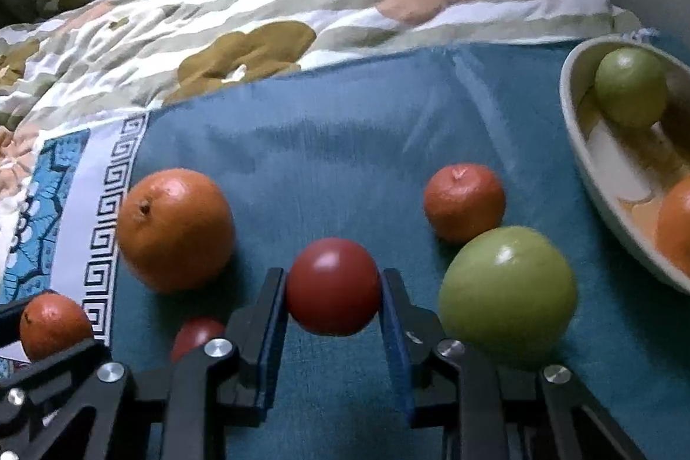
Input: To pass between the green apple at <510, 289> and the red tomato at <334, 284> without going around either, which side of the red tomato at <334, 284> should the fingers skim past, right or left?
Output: right
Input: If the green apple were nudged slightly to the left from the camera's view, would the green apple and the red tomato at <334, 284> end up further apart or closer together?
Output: closer together
